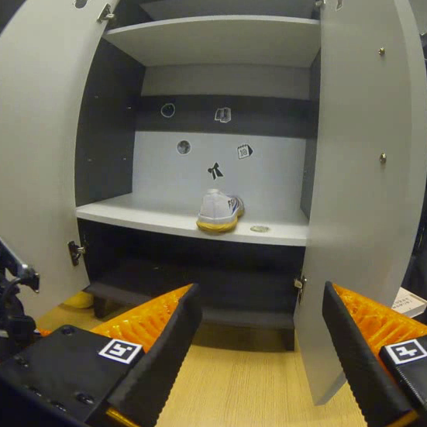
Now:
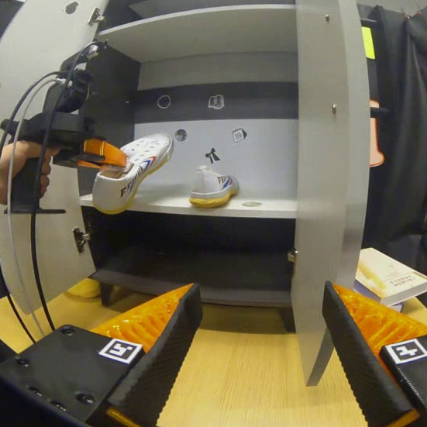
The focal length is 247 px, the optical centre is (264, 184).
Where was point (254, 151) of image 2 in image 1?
[259, 169]
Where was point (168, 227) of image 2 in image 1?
[168, 246]
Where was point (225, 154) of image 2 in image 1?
[228, 170]
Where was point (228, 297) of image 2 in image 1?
[230, 321]
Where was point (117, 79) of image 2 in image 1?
[120, 82]
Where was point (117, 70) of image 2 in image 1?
[121, 72]
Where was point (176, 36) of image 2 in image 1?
[188, 42]
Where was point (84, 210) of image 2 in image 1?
[80, 223]
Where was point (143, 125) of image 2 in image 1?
[144, 133]
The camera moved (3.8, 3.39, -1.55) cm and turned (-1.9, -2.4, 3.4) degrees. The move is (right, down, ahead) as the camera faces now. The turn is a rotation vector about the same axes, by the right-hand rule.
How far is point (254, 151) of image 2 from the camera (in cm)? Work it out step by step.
Same point in image 1: (259, 169)
Lens distortion: too large to triangulate
Depth ≈ 67.1 cm
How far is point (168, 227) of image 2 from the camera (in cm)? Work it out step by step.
Same point in image 1: (168, 246)
Lens distortion: too large to triangulate
Depth ≈ 67.0 cm
